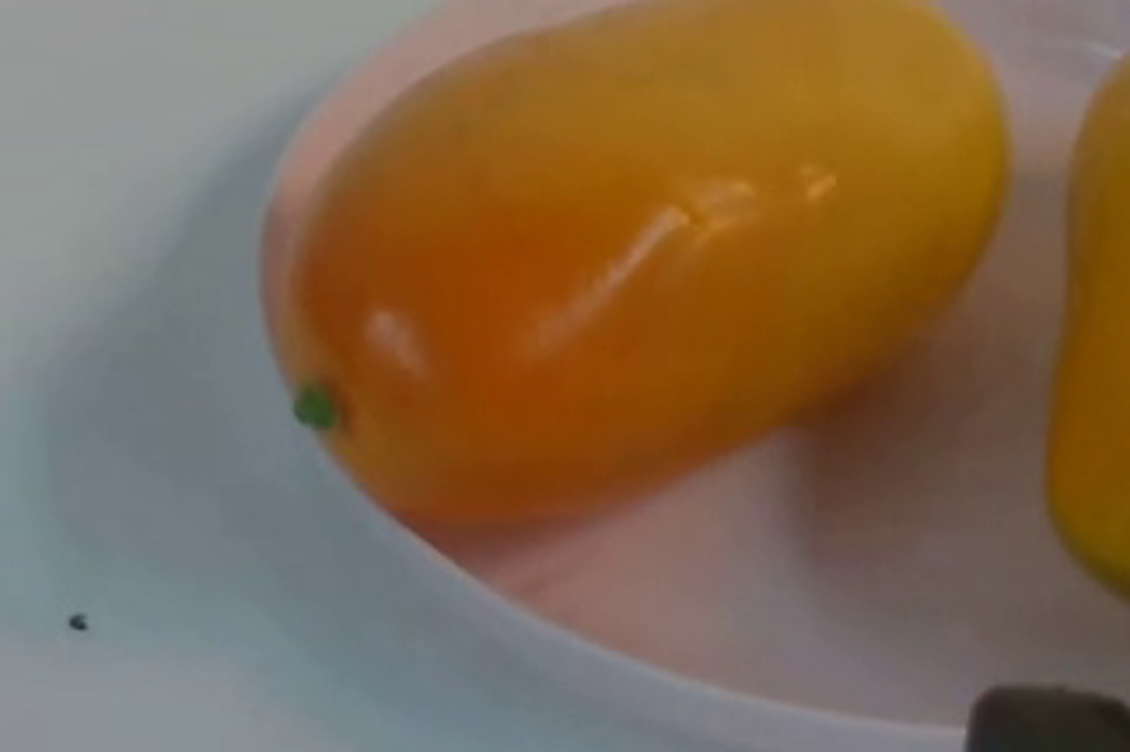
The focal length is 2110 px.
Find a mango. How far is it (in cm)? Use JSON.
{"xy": [655, 222], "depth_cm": 26.3}
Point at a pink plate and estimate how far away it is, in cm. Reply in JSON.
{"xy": [809, 606], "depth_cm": 28.3}
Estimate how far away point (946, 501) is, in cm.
29.5
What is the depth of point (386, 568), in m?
0.295
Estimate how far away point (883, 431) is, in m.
0.305
